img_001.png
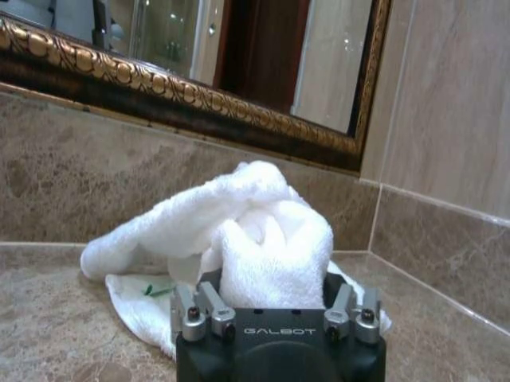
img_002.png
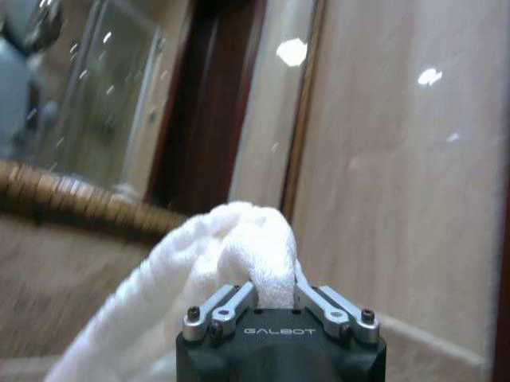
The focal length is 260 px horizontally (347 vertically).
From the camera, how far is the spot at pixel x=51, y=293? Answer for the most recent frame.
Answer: 292 millimeters
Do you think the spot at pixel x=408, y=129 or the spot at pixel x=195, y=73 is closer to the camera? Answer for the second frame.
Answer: the spot at pixel x=408, y=129
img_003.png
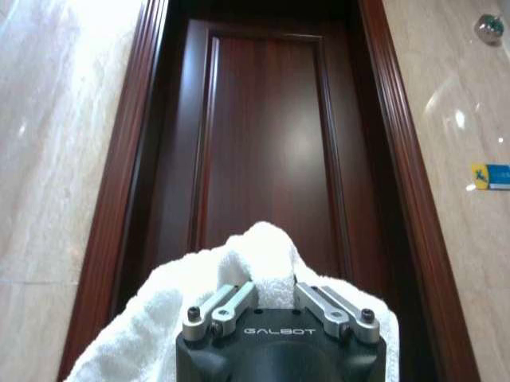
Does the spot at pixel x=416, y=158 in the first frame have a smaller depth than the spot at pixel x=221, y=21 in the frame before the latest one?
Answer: yep
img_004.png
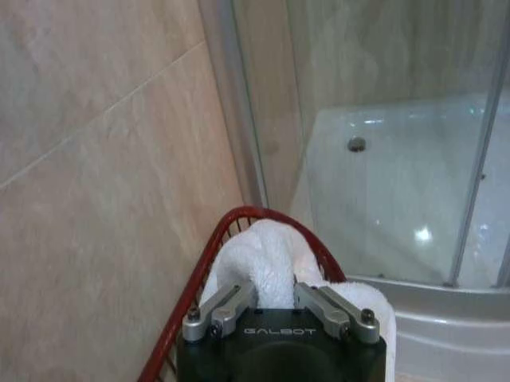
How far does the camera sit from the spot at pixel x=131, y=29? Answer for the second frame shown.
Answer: 1780 millimeters
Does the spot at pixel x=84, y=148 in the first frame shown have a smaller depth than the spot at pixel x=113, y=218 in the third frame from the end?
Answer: yep
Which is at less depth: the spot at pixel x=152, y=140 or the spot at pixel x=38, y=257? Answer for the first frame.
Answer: the spot at pixel x=38, y=257
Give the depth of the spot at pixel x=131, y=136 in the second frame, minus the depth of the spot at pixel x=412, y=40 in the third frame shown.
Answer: 845 millimeters
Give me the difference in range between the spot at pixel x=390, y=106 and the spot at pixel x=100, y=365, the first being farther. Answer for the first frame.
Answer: 356 millimeters
